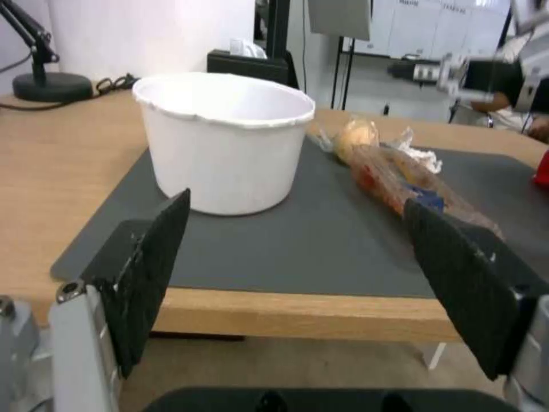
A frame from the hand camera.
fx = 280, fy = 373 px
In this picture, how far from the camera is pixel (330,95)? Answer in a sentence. In this image, the depth of pixel (330,95) is roughly 121.3 inches.
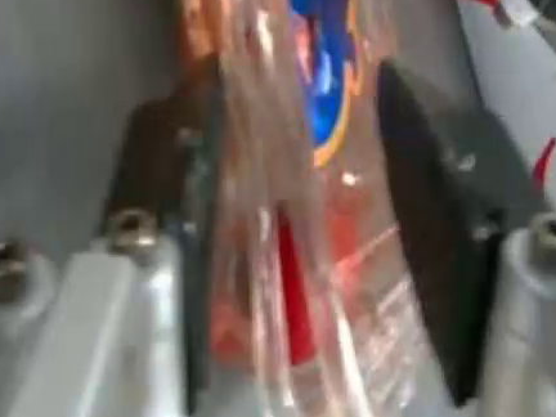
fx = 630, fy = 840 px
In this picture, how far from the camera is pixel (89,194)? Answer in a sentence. In this image, the depth of pixel (89,194) is roughly 5.4 inches.
